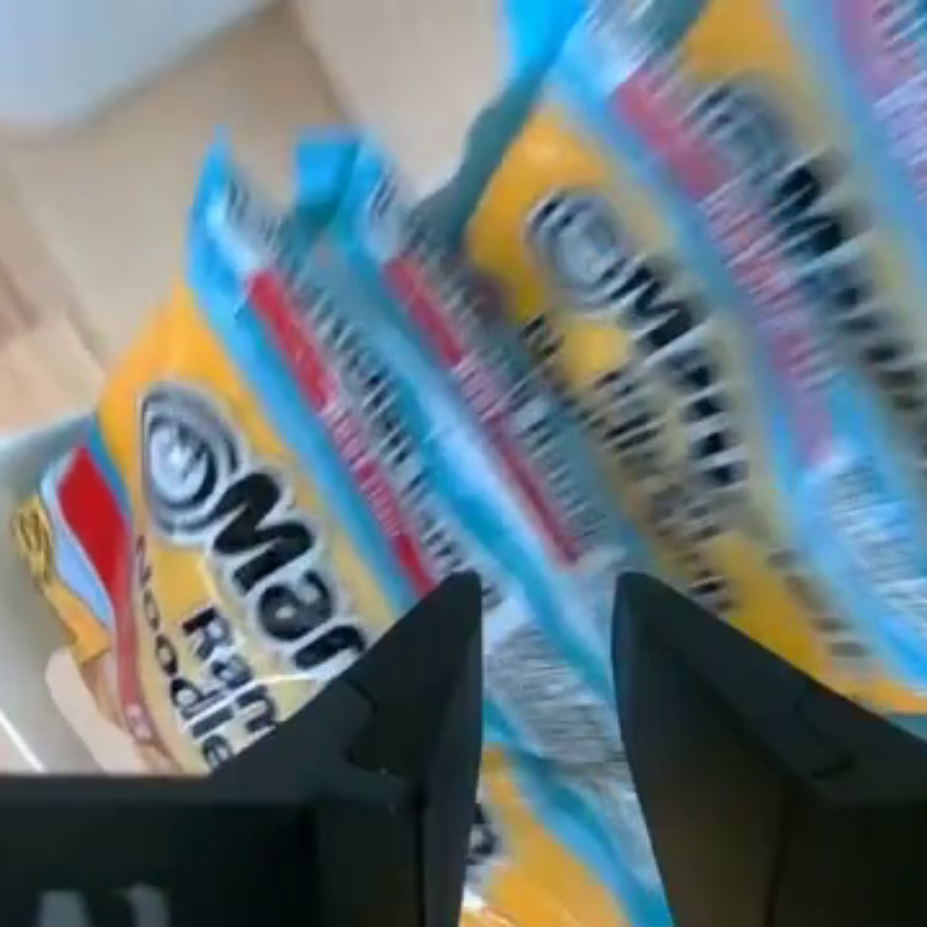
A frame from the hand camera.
Along the approach direction, how far must the gripper still advance to reach the round face logo near <189, 441>, in meters? Just the number.
Answer:
0.015
If the end effector should aim straight at the blue-edged Maruchan packet near <366, 410>, what in-plane move is needed, in meters?
Answer:
left by 0.025 / up by 0.022
is the gripper right of the round face logo near <189, 441>
Return a boolean.
Answer:
true
